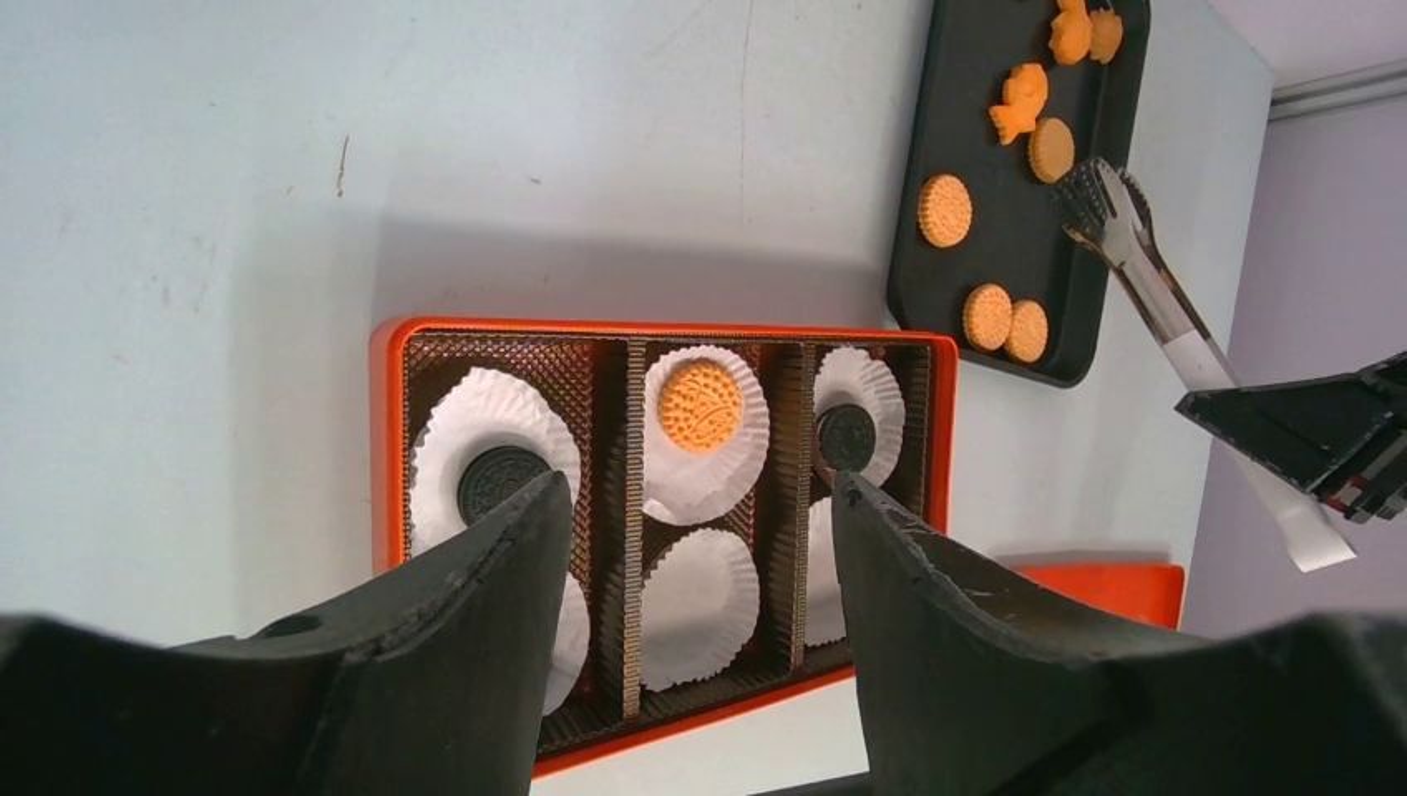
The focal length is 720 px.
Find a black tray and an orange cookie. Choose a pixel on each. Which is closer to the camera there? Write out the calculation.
Black tray: at (989, 33), depth: about 50.8 cm
Orange cookie: at (701, 397), depth: about 38.5 cm
Compare the depths: 38.5 < 50.8
Closer to the camera: orange cookie
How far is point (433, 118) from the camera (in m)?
0.315
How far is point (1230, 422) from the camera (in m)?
0.397
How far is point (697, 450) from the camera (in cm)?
39.0
